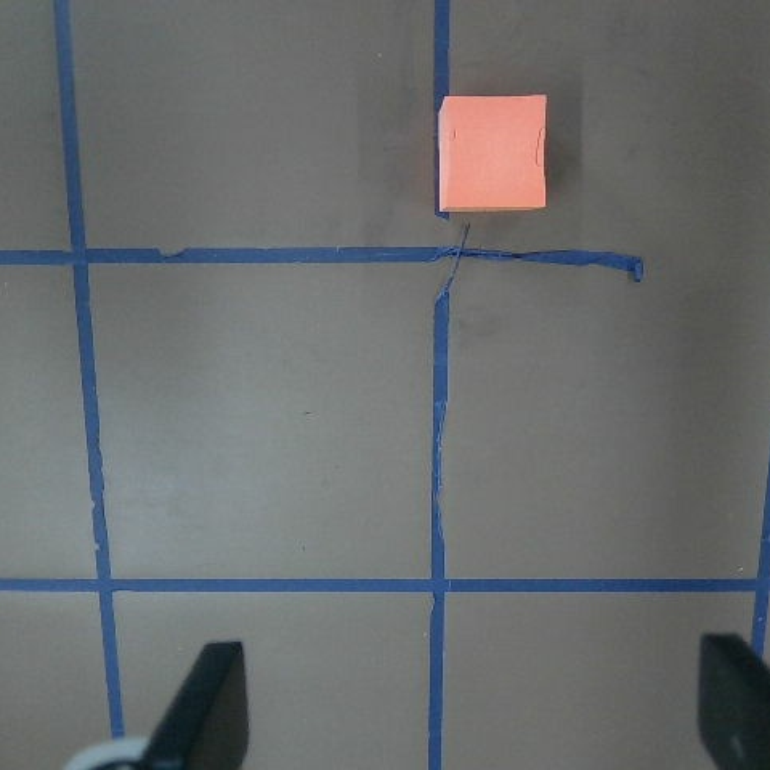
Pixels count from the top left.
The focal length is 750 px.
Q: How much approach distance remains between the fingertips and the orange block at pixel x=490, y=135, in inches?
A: About 11.4 in
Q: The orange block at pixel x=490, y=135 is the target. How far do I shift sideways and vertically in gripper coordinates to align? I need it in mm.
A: 31 mm right / 174 mm up
